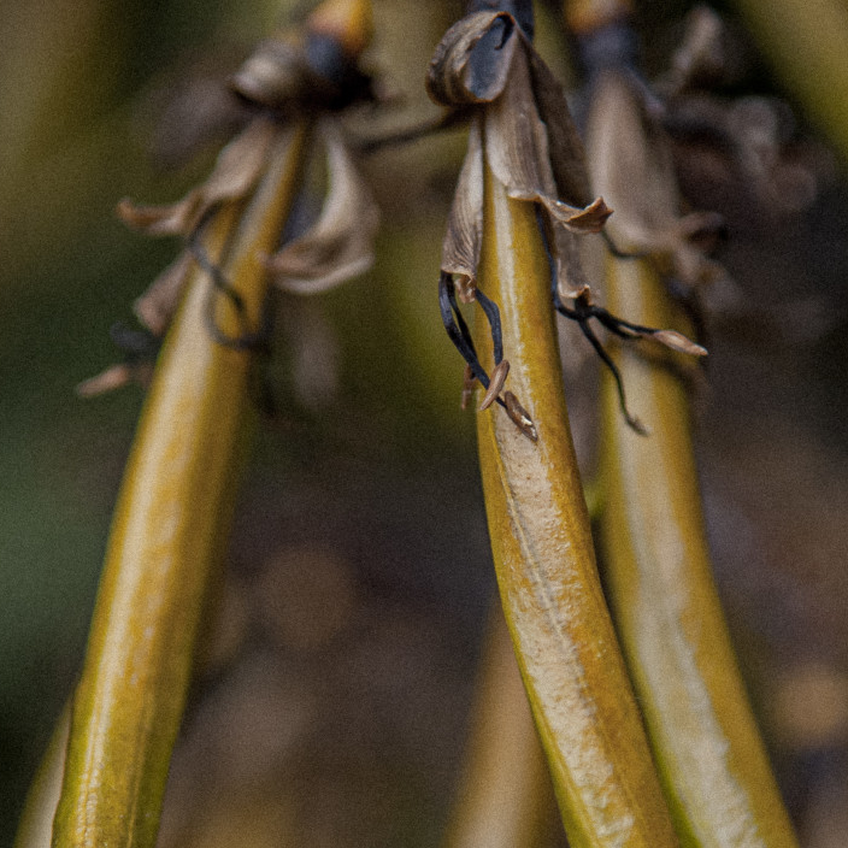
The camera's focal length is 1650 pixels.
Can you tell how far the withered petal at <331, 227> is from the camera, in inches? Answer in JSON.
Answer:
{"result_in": 3.9}
